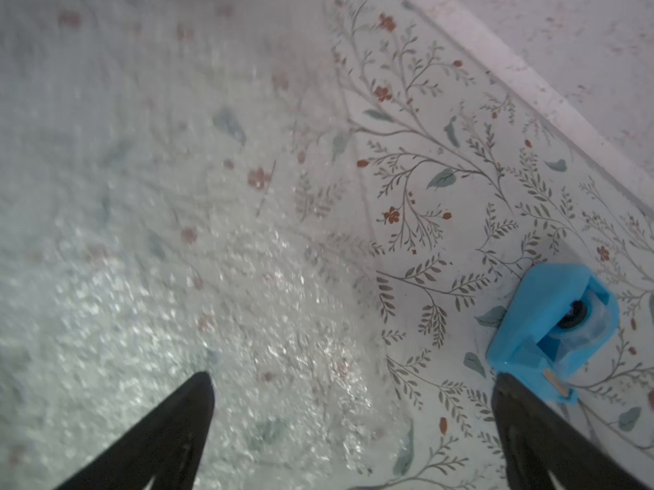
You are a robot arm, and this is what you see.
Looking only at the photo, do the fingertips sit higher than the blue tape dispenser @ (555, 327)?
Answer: No.
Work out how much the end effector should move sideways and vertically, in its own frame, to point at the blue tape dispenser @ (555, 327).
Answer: 15.0 cm to the right, then 7.1 cm down.
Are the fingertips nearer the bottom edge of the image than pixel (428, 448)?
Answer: No.
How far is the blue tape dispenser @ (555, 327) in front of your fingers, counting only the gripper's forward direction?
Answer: Roughly 10.0 cm.
